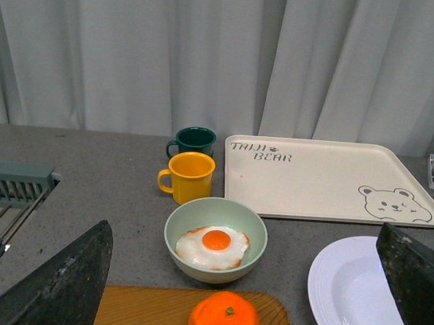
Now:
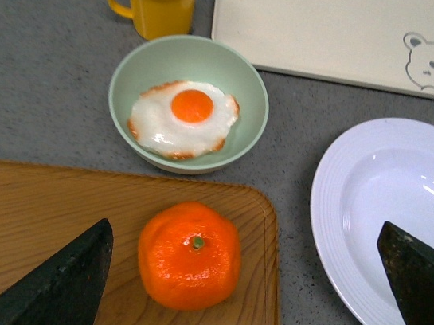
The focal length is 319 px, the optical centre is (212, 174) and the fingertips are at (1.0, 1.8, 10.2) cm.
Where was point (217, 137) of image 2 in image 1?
[236, 258]
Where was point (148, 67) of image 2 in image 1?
[186, 218]
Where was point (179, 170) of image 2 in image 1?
[210, 279]
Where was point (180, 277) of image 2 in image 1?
out of view
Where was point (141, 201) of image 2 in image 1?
[185, 305]
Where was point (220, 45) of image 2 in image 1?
[231, 200]
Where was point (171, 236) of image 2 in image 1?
[211, 308]
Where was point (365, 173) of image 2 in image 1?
[347, 276]
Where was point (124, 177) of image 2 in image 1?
[172, 290]
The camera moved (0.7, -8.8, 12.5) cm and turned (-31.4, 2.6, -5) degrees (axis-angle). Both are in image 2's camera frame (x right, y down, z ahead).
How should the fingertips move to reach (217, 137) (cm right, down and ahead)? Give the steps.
Same point in image 1: (236, 258)
Lens distortion: small
Corrected for the turn = (236, 258) rotated by (31.4, -2.6, 5) degrees = (222, 80)
Shift in y = 80 - 137 = -57 px
Pixels from centre = 80 - 174 = -94 px
Depth = (focal length * move down - pixels from centre * move ahead) / shift = (319 * (-8.8) - (-94) * 12.5) / (-57) = (-2807.2 - (-1175)) / (-57) = -1632.2 / (-57) = 28.6 cm
Right of the camera = (x - centre x) * depth / focal length = (217 - 212) * 28.6 / 319 = 0.4 cm
Down from the camera = (y - centre y) * depth / focal length = (137 - 174) * 28.6 / 319 = -3.3 cm
Offset = (right, down, depth) - fingertips = (0.4, -3.3, 28.6) - (1.0, 1.8, 10.2) = (-0.6, -5.1, 18.4) cm
Between the fingers? no
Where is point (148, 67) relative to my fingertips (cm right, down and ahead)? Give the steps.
Same point in image 1: (186, 218)
Lens distortion: small
Corrected for the turn = (186, 218) rotated by (31.4, -2.6, 5) degrees = (172, 31)
Shift in y = 31 - 67 = -36 px
Pixels from centre = 31 - 174 = -143 px
Depth = (focal length * move down - pixels from centre * move ahead) / shift = (319 * (-8.8) - (-143) * 12.5) / (-36) = (-2807.2 - (-1787.5)) / (-36) = -1019.7 / (-36) = 28.3 cm
Right of the camera = (x - centre x) * depth / focal length = (148 - 212) * 28.3 / 319 = -5.7 cm
Down from the camera = (y - centre y) * depth / focal length = (67 - 174) * 28.3 / 319 = -9.5 cm
Offset = (right, down, depth) - fingertips = (-5.7, -9.5, 28.3) - (1.0, 1.8, 10.2) = (-6.7, -11.3, 18.1) cm
Between the fingers? no
